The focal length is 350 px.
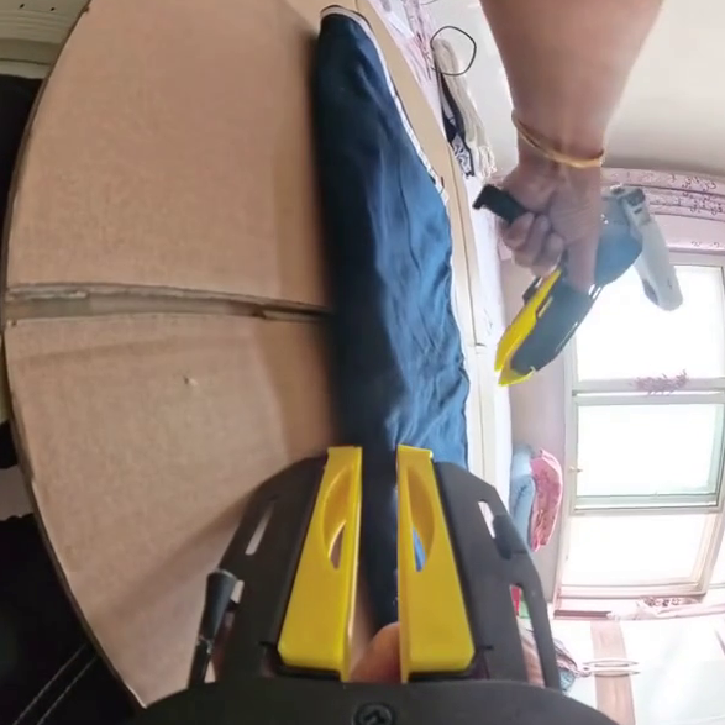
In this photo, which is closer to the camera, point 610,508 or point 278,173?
point 278,173

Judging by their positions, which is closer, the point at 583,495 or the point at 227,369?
the point at 227,369

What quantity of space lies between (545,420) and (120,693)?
3.744m

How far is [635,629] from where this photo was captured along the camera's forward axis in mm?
2153

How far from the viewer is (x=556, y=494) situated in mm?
2571

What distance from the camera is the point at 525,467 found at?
8.766 feet

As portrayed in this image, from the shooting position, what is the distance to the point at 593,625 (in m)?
2.517

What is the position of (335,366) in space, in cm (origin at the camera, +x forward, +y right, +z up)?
(27.7, -2.1, -0.2)

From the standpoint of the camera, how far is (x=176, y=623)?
11.5 centimetres

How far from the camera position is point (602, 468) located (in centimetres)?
307.7

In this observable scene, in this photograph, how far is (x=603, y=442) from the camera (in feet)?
10.139

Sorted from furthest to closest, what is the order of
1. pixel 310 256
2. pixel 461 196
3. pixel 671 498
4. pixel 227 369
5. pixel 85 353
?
pixel 671 498 > pixel 461 196 > pixel 310 256 > pixel 227 369 > pixel 85 353

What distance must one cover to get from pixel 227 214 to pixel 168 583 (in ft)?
0.621

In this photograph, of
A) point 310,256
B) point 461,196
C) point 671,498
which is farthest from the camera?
point 671,498

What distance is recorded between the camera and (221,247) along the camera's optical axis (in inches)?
6.91

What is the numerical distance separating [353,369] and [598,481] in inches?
157.46

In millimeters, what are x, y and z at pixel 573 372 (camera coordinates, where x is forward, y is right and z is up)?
(3208, 2170, -3)

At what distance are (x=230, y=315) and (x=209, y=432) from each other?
0.214ft

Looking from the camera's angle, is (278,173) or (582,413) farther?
(582,413)

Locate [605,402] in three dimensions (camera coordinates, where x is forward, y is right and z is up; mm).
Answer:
(3114, 2564, -282)

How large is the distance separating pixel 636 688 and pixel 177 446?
12.527 ft

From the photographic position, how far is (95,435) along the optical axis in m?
0.110

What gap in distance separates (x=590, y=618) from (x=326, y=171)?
476.9 centimetres
